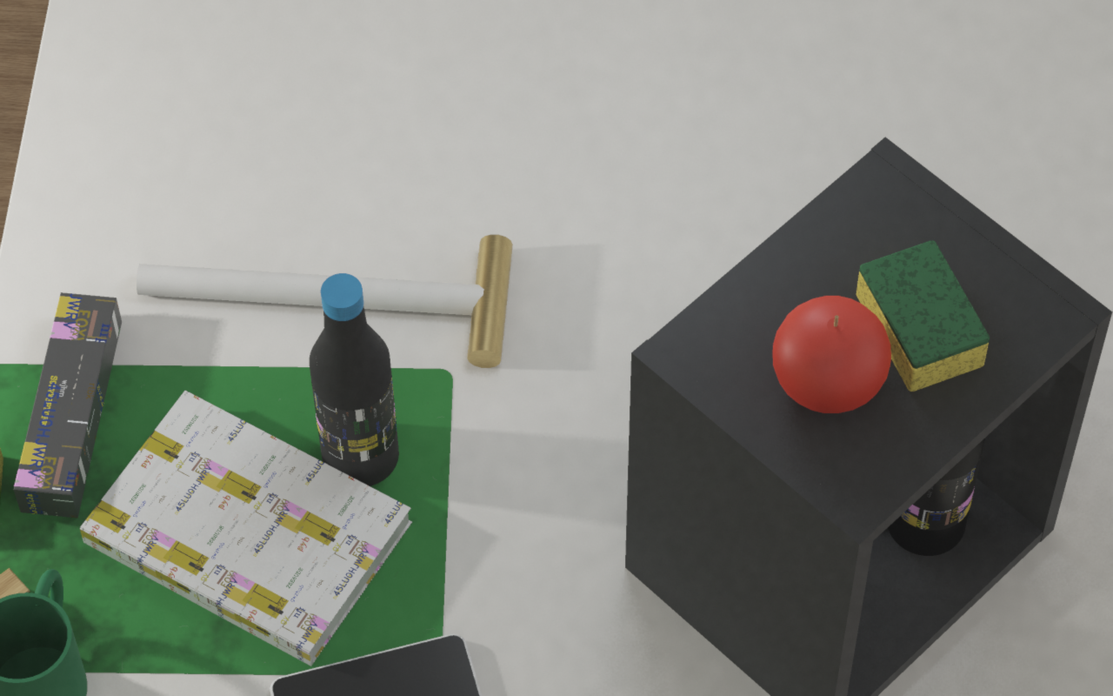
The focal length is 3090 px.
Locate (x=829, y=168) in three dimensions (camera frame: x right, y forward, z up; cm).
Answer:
(22.5, 254.7, 14.8)

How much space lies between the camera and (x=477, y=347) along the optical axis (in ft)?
7.958

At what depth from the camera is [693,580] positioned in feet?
7.425

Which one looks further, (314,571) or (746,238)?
(746,238)

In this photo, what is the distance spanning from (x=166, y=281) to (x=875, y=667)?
2.108 ft

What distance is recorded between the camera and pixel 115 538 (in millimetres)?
2339

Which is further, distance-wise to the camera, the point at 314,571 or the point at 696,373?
the point at 314,571

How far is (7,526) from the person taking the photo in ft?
7.777

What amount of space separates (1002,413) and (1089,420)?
1.216ft

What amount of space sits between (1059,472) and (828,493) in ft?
1.005

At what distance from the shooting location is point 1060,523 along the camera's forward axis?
2.368 m

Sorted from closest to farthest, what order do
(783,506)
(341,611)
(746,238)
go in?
(783,506) < (341,611) < (746,238)

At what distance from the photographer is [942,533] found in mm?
2308

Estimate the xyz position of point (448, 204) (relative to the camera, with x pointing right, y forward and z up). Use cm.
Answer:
(-8.9, 253.0, 11.8)

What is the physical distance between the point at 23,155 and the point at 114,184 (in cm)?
8.4

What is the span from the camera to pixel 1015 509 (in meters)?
2.357

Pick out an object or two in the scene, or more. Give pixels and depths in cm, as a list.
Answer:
- mug [39,644]: 230.7 cm
- box [68,405]: 238.5 cm

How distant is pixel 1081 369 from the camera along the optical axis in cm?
215.4
